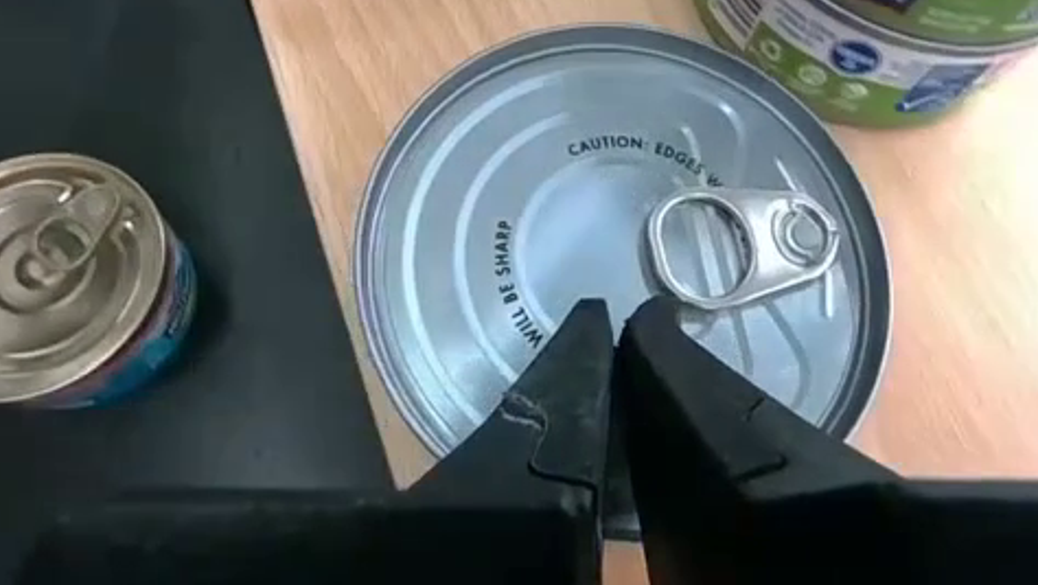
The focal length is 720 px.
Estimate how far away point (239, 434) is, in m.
0.259
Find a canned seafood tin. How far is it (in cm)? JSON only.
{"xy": [38, 292], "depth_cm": 23.0}
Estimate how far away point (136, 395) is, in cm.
26.0
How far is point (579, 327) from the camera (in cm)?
9.5
